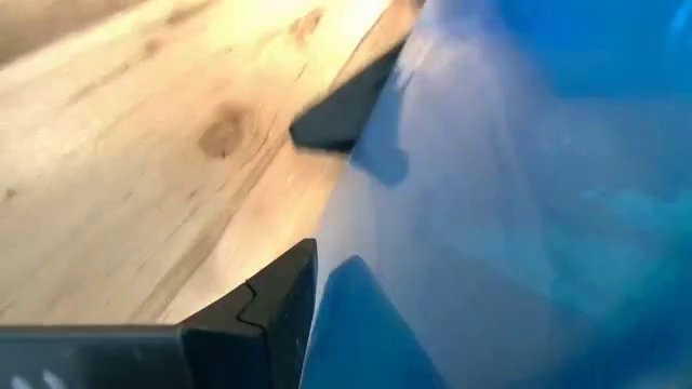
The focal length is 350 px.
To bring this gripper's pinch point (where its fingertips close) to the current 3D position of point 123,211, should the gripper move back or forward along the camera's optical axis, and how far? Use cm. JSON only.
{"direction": "forward", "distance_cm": 3.0}

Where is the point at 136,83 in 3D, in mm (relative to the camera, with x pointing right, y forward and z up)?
(-91, 149, 49)

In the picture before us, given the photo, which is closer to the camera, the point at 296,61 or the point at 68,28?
the point at 68,28

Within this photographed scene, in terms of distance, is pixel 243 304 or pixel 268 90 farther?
pixel 268 90

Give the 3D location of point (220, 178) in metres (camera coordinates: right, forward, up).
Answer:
(-0.066, 0.181, 0.010)

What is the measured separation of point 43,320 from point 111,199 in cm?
4.6

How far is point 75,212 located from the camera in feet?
0.413

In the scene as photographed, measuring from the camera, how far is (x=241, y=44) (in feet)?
0.667

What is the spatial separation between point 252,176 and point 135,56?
7.9 centimetres

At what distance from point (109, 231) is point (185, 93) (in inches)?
2.90

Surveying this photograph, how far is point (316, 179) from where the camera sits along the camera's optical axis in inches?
9.79

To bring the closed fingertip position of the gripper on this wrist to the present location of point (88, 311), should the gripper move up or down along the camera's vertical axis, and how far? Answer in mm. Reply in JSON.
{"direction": "down", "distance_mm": 23}

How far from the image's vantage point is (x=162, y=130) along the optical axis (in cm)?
15.7

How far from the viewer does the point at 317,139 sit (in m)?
0.157

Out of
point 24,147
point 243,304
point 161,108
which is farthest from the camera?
point 161,108

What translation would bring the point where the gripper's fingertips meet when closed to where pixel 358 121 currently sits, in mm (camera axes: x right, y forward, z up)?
(-6, 45, 53)

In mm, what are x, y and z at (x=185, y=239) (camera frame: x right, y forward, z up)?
(-75, 161, -19)

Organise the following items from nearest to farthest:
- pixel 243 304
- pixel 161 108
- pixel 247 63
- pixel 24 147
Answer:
pixel 243 304 < pixel 24 147 < pixel 161 108 < pixel 247 63

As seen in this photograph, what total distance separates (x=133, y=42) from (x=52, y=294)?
0.105 meters

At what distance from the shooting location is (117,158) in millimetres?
140

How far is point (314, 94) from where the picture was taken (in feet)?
0.847

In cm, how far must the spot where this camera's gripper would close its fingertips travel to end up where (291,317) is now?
4.4

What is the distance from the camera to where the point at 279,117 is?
0.224 metres

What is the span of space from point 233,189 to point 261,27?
10.7 cm

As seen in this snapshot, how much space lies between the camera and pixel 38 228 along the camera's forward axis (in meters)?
0.117

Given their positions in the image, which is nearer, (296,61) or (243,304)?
(243,304)

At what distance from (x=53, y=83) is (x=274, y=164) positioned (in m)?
0.111
